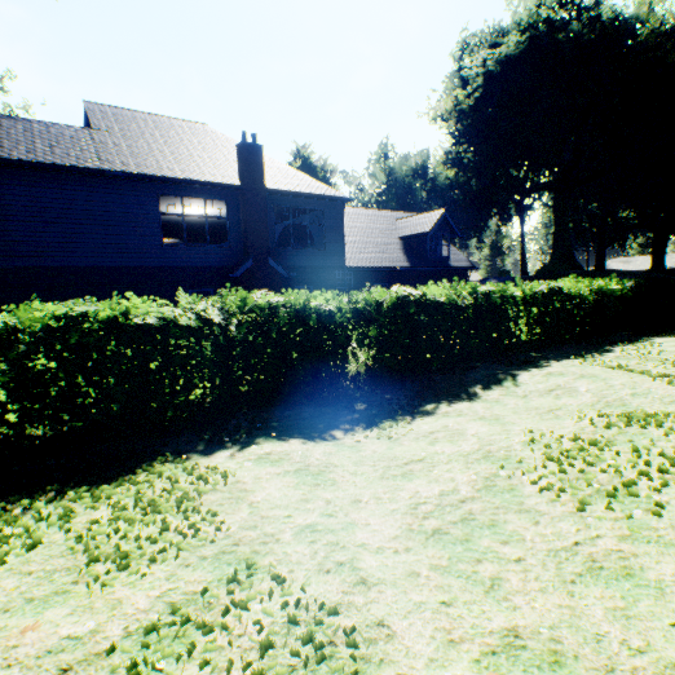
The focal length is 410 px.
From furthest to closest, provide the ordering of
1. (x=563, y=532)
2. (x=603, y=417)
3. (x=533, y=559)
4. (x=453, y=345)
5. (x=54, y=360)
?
(x=453, y=345), (x=603, y=417), (x=54, y=360), (x=563, y=532), (x=533, y=559)

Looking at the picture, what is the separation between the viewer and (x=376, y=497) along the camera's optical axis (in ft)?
16.4

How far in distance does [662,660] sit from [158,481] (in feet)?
17.2

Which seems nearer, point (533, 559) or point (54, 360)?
point (533, 559)

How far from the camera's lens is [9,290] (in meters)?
13.9

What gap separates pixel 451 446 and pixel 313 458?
224 cm

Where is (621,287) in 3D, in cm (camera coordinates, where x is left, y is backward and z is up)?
(-1267, -1850, 221)

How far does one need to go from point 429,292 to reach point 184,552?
9125mm

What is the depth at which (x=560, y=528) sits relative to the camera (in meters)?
4.38

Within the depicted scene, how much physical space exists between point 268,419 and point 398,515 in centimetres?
400

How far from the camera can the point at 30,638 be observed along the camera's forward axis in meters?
2.96

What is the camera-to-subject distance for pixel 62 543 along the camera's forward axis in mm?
4113

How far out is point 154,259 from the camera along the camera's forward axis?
53.7 ft

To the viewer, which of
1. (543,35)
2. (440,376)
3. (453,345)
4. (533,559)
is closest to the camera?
(533,559)

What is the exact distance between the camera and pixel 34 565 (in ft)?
12.4

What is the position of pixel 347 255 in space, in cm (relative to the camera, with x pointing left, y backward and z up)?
(-54, -2241, 443)

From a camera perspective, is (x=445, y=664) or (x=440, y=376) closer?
(x=445, y=664)

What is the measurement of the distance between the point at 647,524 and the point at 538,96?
4240 cm

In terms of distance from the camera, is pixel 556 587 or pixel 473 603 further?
pixel 556 587

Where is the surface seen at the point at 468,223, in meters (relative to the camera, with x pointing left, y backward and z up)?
(-17.98, -56.71, 15.62)

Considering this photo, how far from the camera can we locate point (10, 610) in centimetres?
324

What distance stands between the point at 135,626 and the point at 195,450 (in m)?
3.49

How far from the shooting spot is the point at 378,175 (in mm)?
73019
